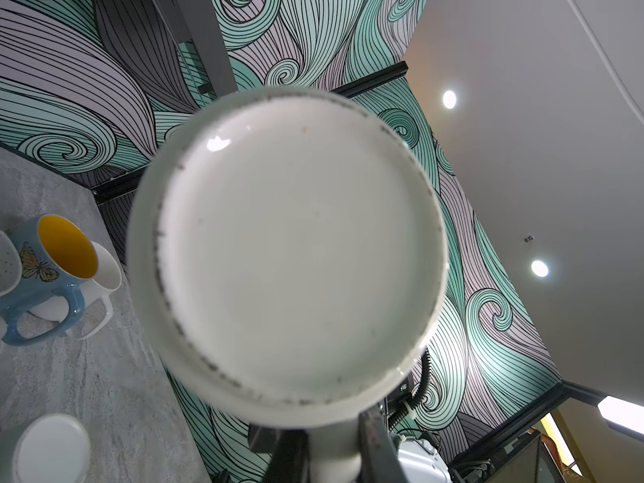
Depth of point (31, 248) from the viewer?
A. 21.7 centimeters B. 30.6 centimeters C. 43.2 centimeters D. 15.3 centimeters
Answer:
B. 30.6 centimeters
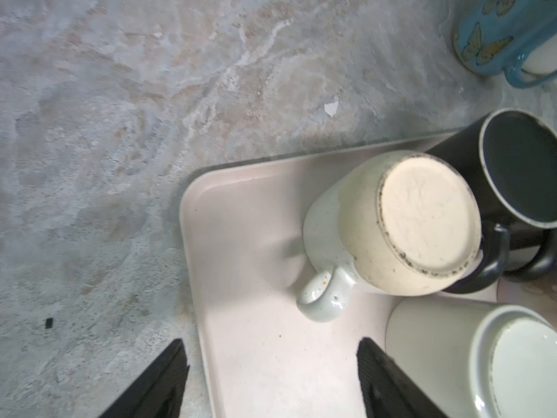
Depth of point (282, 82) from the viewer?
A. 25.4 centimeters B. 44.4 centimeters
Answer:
A. 25.4 centimeters
